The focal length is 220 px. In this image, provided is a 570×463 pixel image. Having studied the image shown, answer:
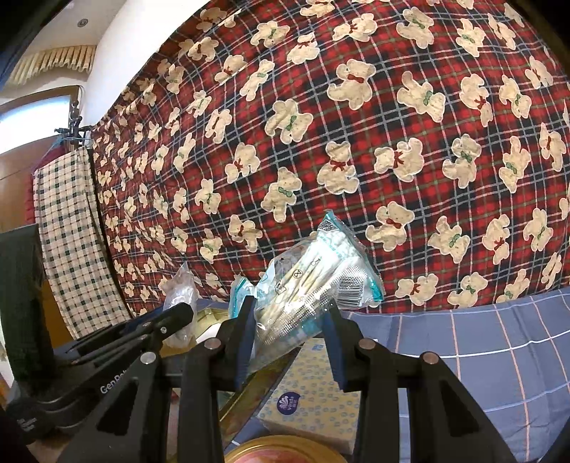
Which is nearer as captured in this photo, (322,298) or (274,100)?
(322,298)

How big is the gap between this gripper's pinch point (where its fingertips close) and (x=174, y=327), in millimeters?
92

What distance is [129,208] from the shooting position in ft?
1.856

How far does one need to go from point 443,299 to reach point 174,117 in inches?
26.64

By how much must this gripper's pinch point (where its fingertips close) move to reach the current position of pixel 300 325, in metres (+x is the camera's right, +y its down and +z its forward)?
(0.006, 0.006, -0.018)

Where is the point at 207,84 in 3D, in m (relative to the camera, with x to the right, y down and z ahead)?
(-0.165, -0.331, 0.340)

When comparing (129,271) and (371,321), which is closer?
(371,321)

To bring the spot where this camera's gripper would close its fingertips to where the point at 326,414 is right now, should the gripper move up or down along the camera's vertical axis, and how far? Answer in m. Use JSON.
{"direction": "down", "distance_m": 0.110}

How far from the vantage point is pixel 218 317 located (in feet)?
1.344

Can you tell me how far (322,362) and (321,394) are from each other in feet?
0.143

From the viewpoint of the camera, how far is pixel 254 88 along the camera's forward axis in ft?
0.957

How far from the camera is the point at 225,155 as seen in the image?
0.353 m

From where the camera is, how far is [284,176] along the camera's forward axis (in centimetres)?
31.9

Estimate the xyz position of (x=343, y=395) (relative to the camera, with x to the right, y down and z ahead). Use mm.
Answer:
(51, 137, 162)

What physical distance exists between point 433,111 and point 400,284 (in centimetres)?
27.0

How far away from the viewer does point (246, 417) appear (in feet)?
0.644

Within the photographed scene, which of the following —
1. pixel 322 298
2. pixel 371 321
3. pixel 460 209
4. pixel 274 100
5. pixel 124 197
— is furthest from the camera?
pixel 124 197

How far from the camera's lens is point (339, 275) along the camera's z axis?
4.43 inches

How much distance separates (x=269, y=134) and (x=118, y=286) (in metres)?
0.987

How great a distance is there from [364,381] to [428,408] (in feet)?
0.086

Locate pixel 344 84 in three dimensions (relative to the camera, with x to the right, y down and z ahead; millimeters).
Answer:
(76, -216, 230)

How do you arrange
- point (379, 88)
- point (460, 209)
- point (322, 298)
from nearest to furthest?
point (322, 298)
point (379, 88)
point (460, 209)

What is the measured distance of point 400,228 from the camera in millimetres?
284

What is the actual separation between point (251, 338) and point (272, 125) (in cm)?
30.1

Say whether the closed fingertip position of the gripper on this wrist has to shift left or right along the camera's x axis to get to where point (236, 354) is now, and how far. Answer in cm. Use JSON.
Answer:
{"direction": "left", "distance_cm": 2.0}

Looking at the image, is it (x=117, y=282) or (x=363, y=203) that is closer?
(x=363, y=203)

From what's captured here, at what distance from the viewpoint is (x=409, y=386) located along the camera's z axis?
0.206 ft
